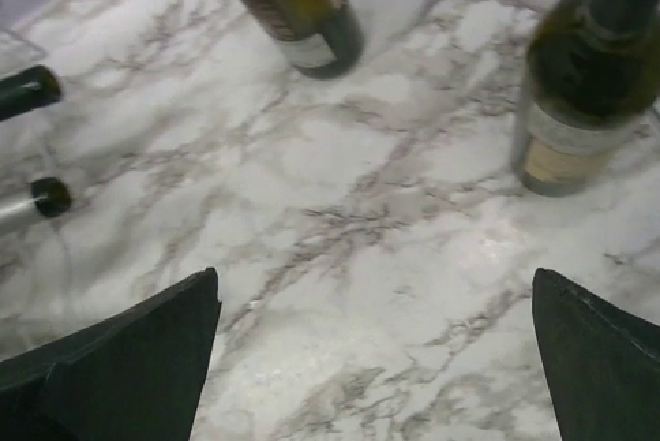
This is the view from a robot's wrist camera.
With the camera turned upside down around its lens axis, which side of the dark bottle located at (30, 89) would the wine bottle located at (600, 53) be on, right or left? left
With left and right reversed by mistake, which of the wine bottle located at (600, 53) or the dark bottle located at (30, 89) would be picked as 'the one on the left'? the wine bottle
